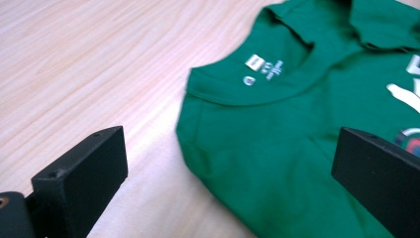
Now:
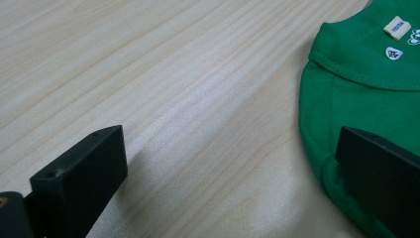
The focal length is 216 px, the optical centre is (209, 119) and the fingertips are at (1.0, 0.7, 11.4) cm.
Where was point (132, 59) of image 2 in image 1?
[74, 103]
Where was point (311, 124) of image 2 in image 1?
[183, 134]
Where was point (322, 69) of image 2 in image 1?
[194, 97]
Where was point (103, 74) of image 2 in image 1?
[55, 116]
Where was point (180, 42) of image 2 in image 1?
[108, 88]
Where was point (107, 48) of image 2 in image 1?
[58, 97]
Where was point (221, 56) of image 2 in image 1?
[134, 95]
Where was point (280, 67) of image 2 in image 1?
[171, 99]
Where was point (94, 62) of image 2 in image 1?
[49, 108]
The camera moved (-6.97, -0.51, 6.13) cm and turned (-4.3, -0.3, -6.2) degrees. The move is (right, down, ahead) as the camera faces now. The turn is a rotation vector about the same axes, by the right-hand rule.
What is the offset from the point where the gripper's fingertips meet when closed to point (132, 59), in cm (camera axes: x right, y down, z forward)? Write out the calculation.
In image 1: (74, 103)
Lens distortion: small
Without the rotation = (74, 103) rotated by (4.3, 0.3, 6.2) degrees = (78, 72)
Parallax in x = 78 − 132 = -54 px
Pixels from centre = 78 − 209 = -131 px
Depth = (focal length × move right − pixels from centre × move ahead) ÷ parallax = (216 × (-6.97) − (-131) × 6.13) ÷ (-54) = (-1505.52 − (-803.03)) ÷ (-54) = -702.49 ÷ (-54) = 13.0 cm
Right of the camera = (x − centre x) × depth ÷ focal length = (132 − 209) × 13.0 ÷ 216 = -4.6 cm
Down from the camera = (y − centre y) × depth ÷ focal length = (59 − 119) × 13.0 ÷ 216 = -3.6 cm
From the fingertips = (right, down, depth) − fingertips = (-4.6, -3.6, 13.0) − (1.0, 0.7, 11.4) = (-5.6, -4.3, 1.6) cm
Would closing now pinch that exact spot? no
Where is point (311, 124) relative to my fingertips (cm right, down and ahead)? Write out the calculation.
In image 1: (183, 134)
Lens distortion: small
Without the rotation = (183, 134) rotated by (4.3, 0.3, 6.2) degrees = (184, 115)
Parallax in x = 184 − 311 = -127 px
Pixels from centre = 184 − 209 = -25 px
Depth = (focal length × move right − pixels from centre × move ahead) ÷ parallax = (216 × (-6.97) − (-25) × 6.13) ÷ (-127) = (-1505.52 − (-153.25)) ÷ (-127) = -1352.27 ÷ (-127) = 10.6 cm
Right of the camera = (x − centre x) × depth ÷ focal length = (311 − 209) × 10.6 ÷ 216 = 5.0 cm
Down from the camera = (y − centre y) × depth ÷ focal length = (124 − 119) × 10.6 ÷ 216 = 0.2 cm
From the fingertips = (right, down, depth) − fingertips = (5.0, 0.2, 10.6) − (1.0, 0.7, 11.4) = (4.0, -0.5, -0.8) cm
Would closing now pinch that exact spot? maybe
